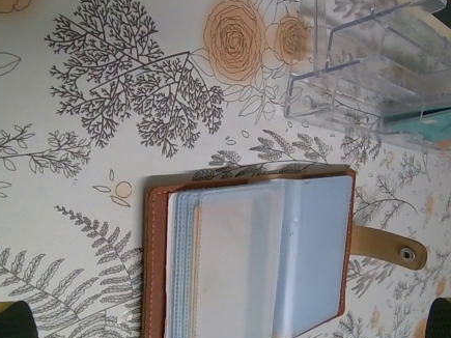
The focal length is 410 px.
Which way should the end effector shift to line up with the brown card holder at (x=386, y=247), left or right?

Easy: right.

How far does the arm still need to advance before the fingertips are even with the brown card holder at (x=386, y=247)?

The brown card holder at (x=386, y=247) is 156 mm ahead.

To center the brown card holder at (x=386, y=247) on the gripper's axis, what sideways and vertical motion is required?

Aligning the claw with the brown card holder at (x=386, y=247) in the gripper's own frame takes 110 mm to the right and 95 mm down.

